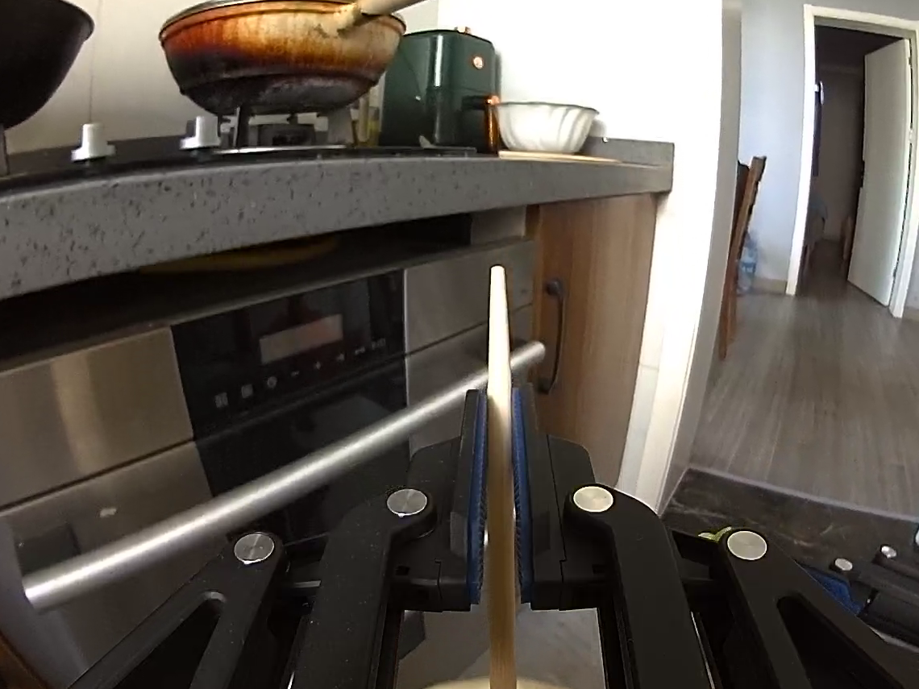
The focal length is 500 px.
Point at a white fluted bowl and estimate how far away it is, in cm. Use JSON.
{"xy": [546, 126], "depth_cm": 80.0}
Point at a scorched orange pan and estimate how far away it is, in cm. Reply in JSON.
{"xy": [284, 57], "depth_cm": 43.4}
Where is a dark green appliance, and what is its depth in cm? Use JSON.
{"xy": [442, 89], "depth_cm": 88.9}
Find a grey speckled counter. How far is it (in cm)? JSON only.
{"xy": [180, 226], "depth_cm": 20.4}
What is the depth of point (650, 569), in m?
0.064
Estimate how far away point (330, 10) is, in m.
0.429
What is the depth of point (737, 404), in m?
1.581
